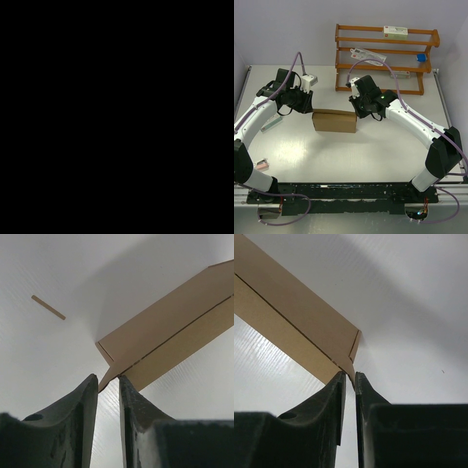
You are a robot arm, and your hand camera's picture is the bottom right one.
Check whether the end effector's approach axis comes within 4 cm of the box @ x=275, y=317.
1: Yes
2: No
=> 2: No
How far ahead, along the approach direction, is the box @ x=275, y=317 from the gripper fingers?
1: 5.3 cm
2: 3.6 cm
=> 2: 3.6 cm
